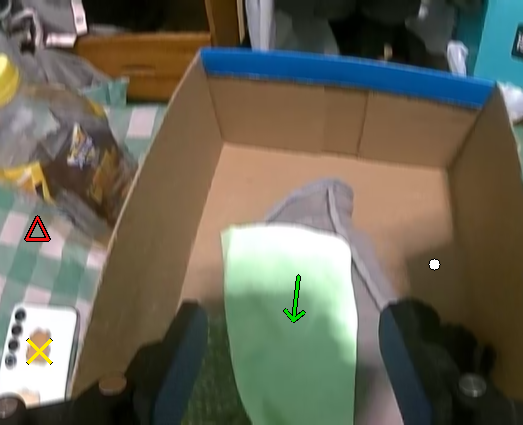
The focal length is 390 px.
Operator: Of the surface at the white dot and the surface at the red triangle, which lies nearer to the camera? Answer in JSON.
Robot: {"answer": "surface at the white dot"}
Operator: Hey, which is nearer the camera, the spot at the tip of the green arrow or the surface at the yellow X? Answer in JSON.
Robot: {"answer": "spot at the tip of the green arrow"}
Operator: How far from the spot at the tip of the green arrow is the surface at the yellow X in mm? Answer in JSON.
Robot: {"answer_mm": 221}
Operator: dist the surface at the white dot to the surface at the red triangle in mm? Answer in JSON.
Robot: {"answer_mm": 370}
